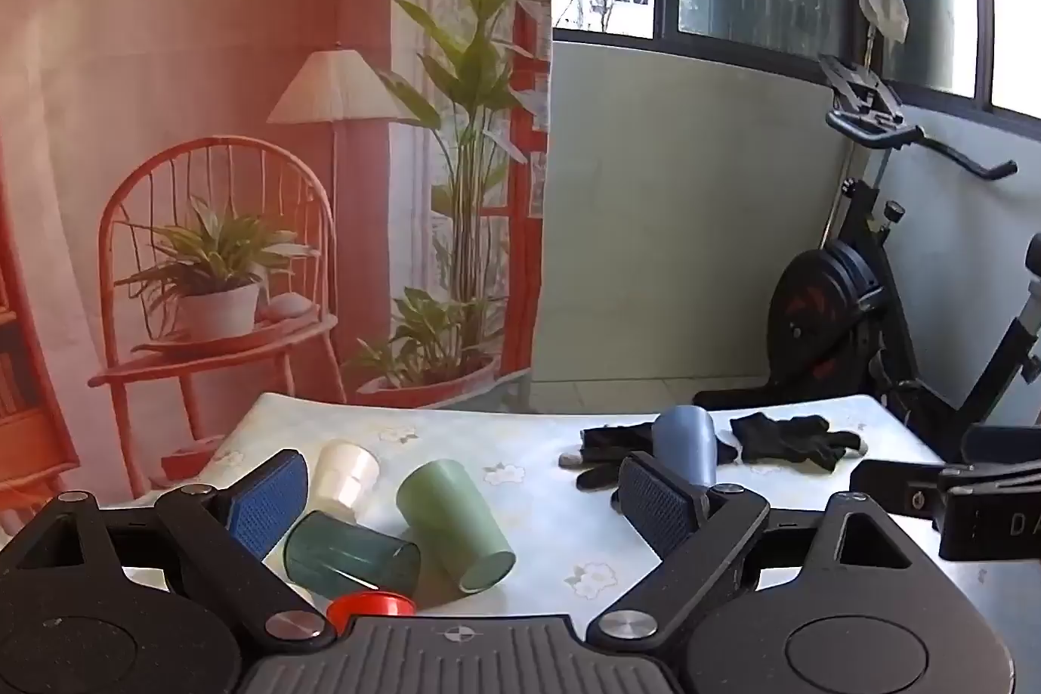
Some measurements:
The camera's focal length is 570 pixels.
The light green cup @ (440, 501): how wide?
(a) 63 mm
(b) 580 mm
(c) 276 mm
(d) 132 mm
a

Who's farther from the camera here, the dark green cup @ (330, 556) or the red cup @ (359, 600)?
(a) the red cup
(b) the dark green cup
b

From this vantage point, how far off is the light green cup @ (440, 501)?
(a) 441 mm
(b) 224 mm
a

